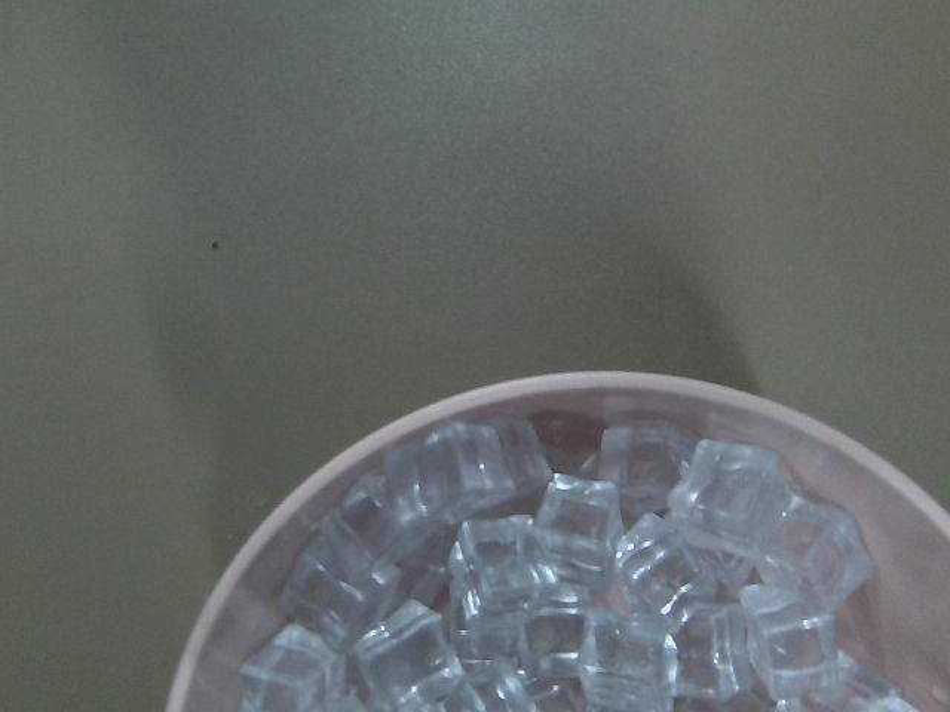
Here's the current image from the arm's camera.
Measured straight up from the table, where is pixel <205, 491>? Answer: 0.000 m
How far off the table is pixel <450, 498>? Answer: 0.073 m
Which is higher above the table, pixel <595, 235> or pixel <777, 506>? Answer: Pixel <777, 506>
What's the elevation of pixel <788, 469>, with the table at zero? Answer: 0.069 m
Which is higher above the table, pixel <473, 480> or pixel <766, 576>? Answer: Pixel <473, 480>
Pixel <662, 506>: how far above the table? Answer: 0.055 m
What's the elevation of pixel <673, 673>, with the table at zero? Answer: 0.054 m
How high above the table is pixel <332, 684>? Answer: 0.065 m
